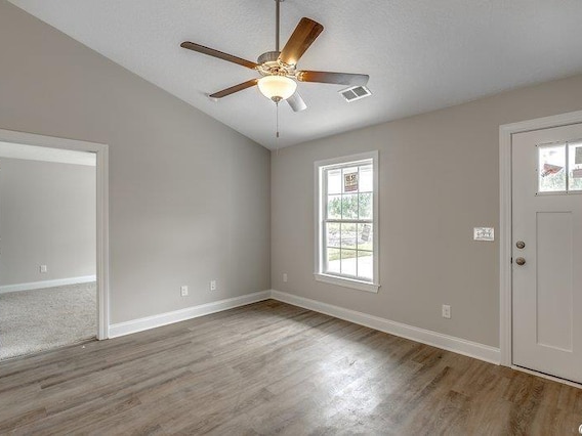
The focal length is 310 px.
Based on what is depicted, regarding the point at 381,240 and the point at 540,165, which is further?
the point at 381,240

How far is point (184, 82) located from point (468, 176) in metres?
3.27

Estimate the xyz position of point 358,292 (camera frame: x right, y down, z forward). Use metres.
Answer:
(0.87, 0.95, 3.92)

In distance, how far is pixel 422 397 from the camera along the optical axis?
7.50 ft

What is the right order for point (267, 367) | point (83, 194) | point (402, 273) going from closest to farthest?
point (267, 367)
point (402, 273)
point (83, 194)

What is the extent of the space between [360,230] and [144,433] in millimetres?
2970

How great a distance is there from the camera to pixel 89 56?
3.42 m

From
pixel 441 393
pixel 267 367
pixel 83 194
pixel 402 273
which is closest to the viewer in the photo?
pixel 441 393

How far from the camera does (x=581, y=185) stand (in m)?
2.37

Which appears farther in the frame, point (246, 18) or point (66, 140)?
point (66, 140)

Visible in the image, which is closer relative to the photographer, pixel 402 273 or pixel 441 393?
pixel 441 393

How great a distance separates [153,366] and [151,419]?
31.5 inches

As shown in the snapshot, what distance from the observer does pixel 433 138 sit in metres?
3.19

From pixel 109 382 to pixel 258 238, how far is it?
280 cm

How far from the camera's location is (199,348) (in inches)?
128

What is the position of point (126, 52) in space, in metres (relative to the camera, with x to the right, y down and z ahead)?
(-1.73, -1.75, 3.34)

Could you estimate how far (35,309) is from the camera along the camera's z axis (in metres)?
4.70

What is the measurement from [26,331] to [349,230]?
4140 mm

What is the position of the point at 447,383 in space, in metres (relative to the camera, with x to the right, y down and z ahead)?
(1.28, 1.36, 2.47)

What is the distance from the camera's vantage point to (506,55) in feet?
7.60

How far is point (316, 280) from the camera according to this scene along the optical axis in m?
4.46

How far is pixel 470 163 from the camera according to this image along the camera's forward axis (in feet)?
9.63

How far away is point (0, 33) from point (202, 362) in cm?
358
